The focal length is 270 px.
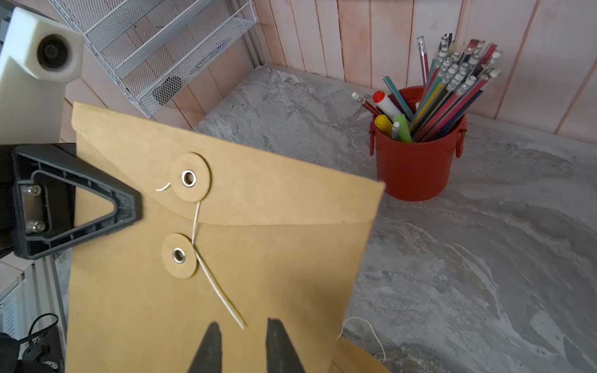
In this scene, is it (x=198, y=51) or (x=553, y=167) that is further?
(x=198, y=51)

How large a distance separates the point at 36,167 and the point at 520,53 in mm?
555

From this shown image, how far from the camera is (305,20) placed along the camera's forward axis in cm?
60.1

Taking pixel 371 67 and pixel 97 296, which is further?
pixel 371 67

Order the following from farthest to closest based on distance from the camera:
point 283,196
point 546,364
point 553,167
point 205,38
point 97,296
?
point 205,38
point 553,167
point 546,364
point 97,296
point 283,196

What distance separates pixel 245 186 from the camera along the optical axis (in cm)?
13.4

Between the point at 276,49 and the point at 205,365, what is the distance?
30.12 inches

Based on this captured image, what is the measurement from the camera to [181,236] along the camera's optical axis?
0.142m

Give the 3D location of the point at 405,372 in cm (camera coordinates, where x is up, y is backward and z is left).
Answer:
(-18.8, -32.9, -11.2)

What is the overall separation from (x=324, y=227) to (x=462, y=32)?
45.4cm

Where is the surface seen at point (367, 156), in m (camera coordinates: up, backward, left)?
(0.048, -0.497, -0.112)

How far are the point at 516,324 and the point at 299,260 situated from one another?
1.041 feet

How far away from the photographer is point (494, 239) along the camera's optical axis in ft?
1.260

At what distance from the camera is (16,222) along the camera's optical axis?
0.134 meters

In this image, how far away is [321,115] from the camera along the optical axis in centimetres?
58.5

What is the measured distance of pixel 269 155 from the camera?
13.1 cm

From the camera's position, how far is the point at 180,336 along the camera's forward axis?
0.152 m

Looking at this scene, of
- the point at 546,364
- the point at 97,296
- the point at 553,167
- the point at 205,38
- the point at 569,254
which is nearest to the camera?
the point at 97,296

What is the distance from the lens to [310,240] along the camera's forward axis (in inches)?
4.98

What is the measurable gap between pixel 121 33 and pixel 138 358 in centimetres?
55.7

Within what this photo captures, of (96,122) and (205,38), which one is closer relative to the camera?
(96,122)

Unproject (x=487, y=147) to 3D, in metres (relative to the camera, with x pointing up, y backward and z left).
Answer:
(0.053, -0.453, -0.265)

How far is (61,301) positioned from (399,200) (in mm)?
661
